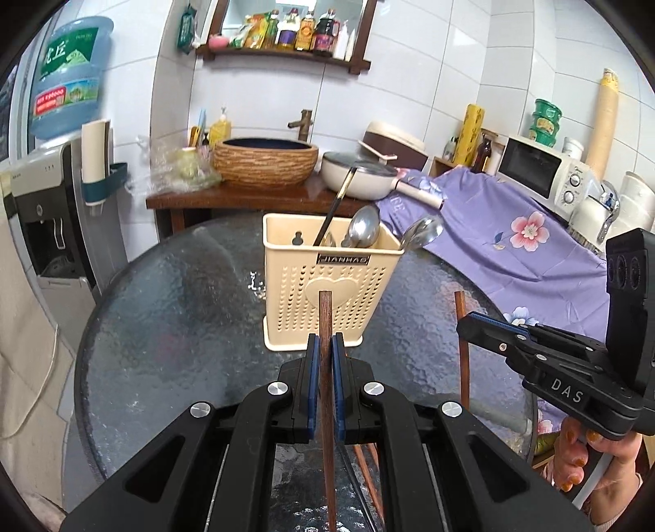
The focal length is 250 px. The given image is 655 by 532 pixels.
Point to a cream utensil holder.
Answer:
(343, 289)

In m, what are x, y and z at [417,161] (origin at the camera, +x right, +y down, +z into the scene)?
(0.398, -0.503, 0.980)

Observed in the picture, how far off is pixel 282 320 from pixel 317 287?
0.203ft

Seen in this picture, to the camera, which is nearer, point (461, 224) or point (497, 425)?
point (497, 425)

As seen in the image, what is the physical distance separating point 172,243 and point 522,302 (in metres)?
0.969

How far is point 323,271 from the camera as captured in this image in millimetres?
244

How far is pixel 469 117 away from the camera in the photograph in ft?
3.067

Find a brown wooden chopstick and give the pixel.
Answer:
(326,315)

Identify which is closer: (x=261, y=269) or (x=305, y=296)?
(x=305, y=296)

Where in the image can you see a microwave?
(540,172)

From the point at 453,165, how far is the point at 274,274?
4.048 feet

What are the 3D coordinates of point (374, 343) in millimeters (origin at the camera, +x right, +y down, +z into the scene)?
(68, 99, 348)

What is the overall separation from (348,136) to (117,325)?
3.866 ft

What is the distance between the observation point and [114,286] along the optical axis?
32.4cm

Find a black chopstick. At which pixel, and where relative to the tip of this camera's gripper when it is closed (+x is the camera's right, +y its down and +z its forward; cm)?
(333, 210), offset (0.7, -10.8, 14.8)

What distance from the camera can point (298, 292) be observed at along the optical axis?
0.255 m

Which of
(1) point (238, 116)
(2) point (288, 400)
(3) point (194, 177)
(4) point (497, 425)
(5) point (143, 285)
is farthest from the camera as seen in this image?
(1) point (238, 116)

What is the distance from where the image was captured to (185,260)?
422 mm

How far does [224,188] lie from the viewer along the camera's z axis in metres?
0.753

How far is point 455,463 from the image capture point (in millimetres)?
45

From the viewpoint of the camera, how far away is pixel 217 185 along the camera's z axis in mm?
764

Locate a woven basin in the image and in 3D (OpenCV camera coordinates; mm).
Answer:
[266, 164], at (-185, -339, 700)

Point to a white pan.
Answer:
[360, 176]
